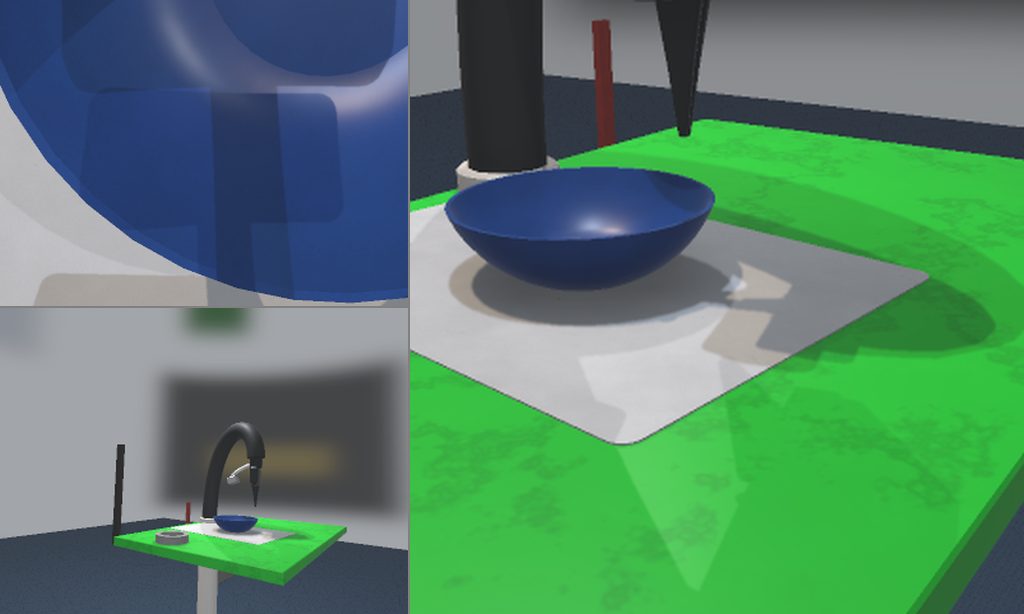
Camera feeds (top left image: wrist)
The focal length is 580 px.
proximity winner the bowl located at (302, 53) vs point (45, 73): point (45, 73)
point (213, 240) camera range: 6 in
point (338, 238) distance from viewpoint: 6 in
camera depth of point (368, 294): 6 in
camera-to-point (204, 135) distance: 7 in
